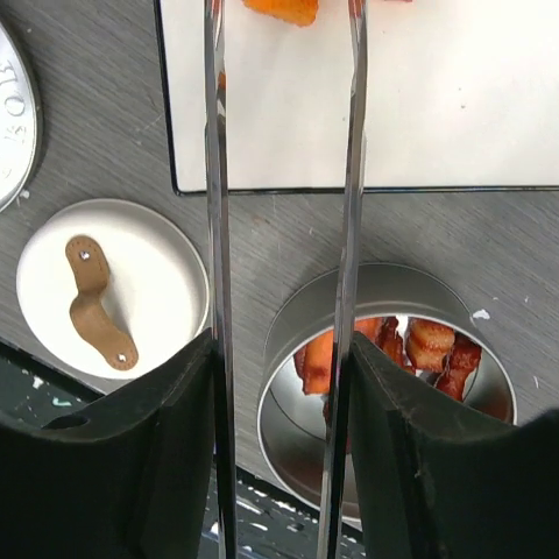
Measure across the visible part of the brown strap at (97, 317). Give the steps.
True span ~ 7.9 cm
Opposite edges: (71, 239), (115, 368)
Apparent span = sqrt((115 - 71)**2 + (368 - 239)**2) = 136 px
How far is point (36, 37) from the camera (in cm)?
22.6
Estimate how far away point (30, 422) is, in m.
0.320
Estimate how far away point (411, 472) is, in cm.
6.4
